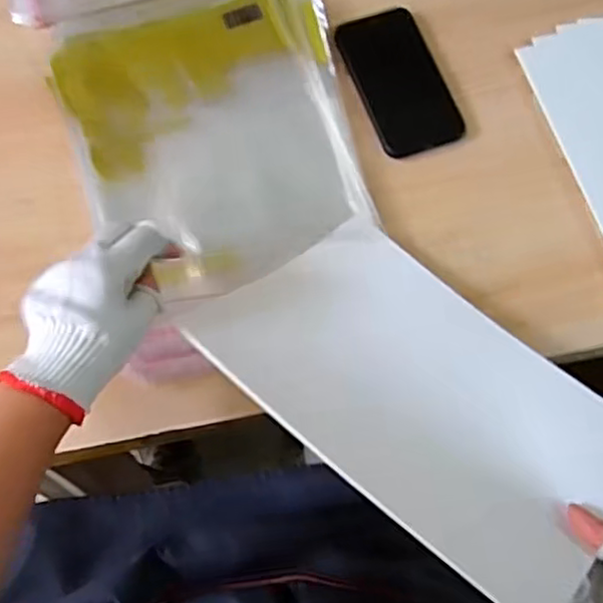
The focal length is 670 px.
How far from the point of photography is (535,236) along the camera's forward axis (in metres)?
0.594

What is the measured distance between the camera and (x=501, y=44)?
647 mm

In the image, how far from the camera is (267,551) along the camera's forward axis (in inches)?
20.82

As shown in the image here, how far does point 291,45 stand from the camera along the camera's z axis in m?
0.632

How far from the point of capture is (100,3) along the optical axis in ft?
2.089

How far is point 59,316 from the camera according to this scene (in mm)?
424

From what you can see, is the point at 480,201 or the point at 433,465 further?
the point at 480,201

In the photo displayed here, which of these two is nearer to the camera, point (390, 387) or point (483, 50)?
point (390, 387)

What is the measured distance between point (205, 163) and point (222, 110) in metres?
0.054

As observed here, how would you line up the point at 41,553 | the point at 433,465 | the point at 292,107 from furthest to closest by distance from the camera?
1. the point at 292,107
2. the point at 41,553
3. the point at 433,465

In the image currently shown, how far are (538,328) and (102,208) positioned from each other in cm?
38.6

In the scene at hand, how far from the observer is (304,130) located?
1.996 feet

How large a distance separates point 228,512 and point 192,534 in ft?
0.116

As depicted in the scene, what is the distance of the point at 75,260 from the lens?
0.433 m

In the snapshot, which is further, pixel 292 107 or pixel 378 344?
pixel 292 107

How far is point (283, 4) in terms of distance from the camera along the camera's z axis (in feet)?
2.110

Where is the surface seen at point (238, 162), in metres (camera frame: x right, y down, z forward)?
(-0.058, -0.123, 0.604)

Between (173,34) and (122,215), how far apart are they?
18.8 cm

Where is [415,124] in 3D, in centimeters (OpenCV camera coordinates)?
(9.9, -15.5, 61.5)

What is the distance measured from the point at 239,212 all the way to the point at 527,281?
0.254 m

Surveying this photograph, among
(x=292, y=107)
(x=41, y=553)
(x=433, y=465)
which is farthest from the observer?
(x=292, y=107)

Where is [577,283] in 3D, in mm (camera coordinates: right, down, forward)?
(230, -14, 586)

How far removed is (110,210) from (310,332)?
204 mm
